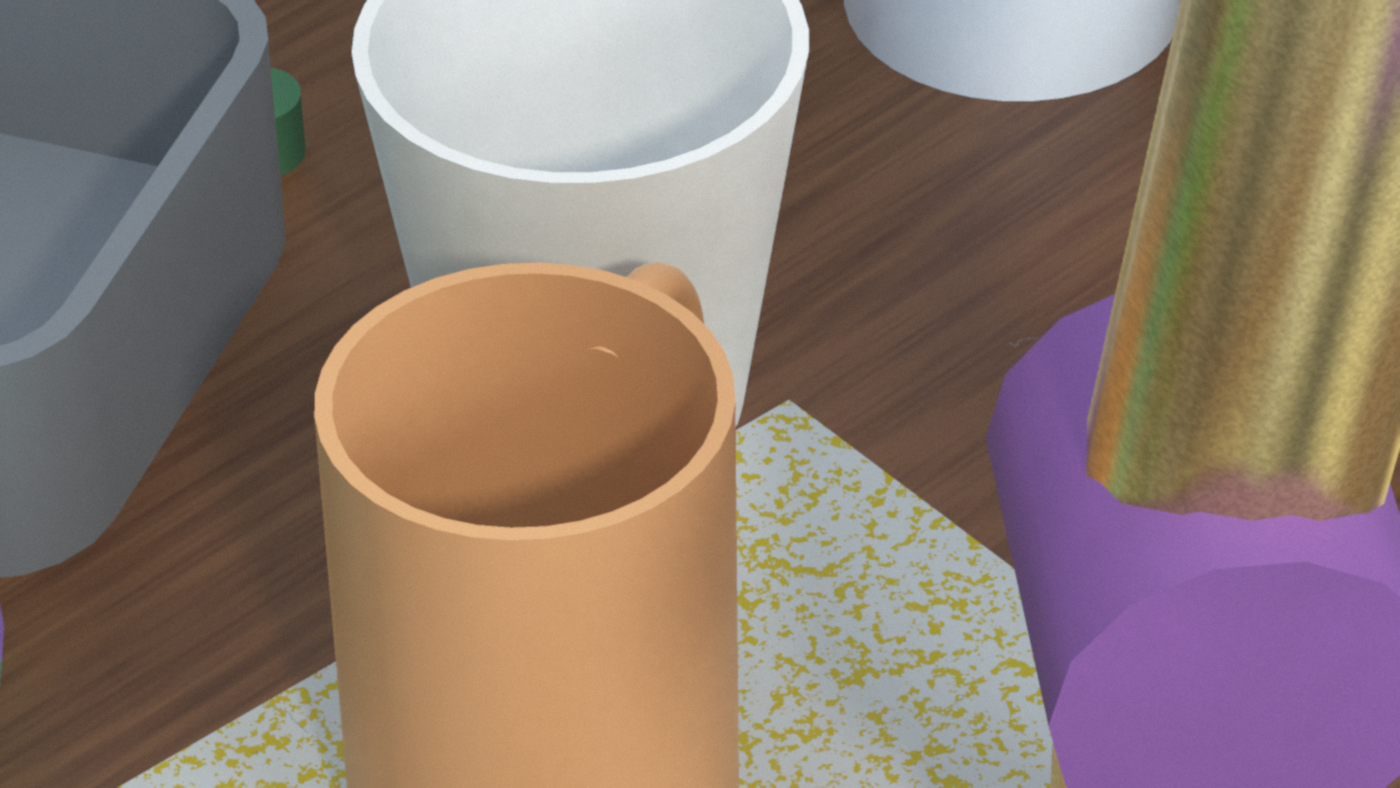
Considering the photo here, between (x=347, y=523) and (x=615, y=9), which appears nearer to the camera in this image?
(x=347, y=523)

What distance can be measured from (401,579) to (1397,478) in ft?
0.78

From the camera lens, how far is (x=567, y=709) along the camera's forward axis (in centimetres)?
81.5

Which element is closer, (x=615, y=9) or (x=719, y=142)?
(x=719, y=142)

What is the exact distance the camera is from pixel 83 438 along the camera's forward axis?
3.016 feet

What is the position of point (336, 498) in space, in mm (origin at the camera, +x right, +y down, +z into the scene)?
(-62, 18, 808)

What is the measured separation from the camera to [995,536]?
0.93 m

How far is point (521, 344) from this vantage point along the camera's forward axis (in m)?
0.85

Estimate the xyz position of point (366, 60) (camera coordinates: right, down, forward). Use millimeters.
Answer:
(-63, -63, 903)

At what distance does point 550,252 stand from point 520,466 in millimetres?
45

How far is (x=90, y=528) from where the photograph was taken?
0.93 meters

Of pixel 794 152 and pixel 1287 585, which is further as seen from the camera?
pixel 794 152

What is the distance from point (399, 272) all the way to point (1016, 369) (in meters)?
0.26

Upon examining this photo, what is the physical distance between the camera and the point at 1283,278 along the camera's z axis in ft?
2.24

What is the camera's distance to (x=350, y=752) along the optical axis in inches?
33.61

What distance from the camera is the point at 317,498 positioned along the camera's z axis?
0.94m

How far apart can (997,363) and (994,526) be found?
49 mm
